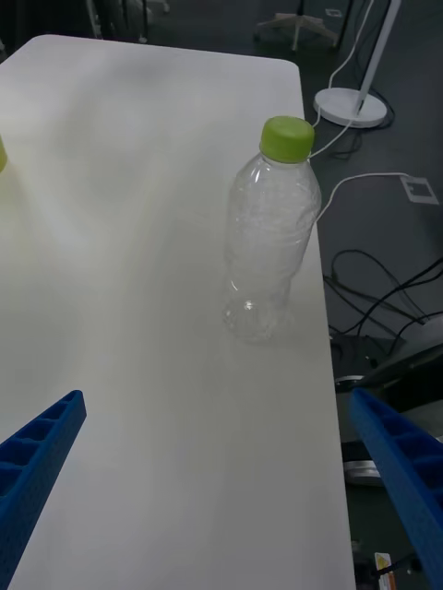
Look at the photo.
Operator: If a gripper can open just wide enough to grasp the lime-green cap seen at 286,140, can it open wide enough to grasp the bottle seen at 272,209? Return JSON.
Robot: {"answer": "no"}
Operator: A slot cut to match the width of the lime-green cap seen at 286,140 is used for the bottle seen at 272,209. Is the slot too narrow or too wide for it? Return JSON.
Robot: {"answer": "too narrow"}
